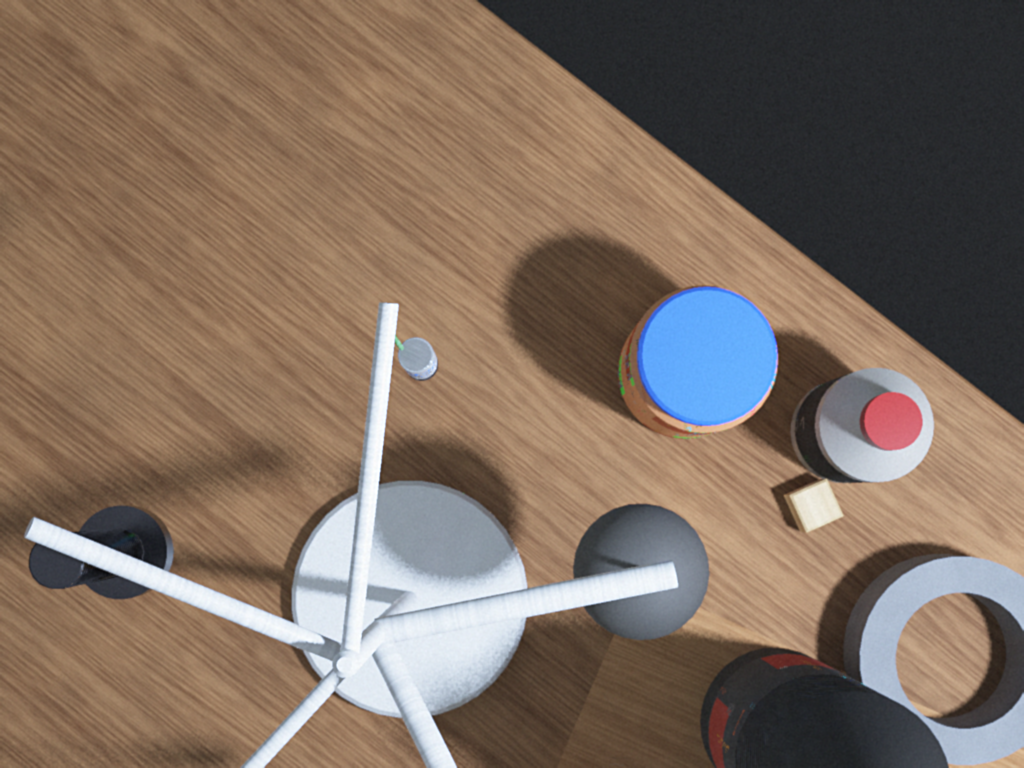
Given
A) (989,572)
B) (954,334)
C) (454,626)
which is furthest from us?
(954,334)

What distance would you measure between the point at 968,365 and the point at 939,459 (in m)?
0.710

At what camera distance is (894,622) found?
96.6 centimetres

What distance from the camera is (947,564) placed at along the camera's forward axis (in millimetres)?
968

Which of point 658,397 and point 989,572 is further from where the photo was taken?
point 989,572

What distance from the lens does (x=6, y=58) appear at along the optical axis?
1.035 metres

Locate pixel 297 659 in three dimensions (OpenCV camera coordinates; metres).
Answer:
(-0.126, 0.162, 1.012)

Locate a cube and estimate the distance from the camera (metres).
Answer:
(813,505), 0.995 metres

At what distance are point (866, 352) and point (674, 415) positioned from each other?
0.182m

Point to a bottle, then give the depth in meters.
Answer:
(863, 427), 0.890 meters

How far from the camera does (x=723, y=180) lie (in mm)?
1711

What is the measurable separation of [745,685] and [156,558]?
357 millimetres

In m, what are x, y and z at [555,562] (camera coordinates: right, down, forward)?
(0.026, 0.105, 1.016)

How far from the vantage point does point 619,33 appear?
1721 millimetres

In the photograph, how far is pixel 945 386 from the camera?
1.023 m

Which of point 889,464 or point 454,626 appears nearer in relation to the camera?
point 454,626

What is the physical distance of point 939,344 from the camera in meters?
1.701

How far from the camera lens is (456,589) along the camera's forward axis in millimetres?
1001

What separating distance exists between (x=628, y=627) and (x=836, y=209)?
0.968 m
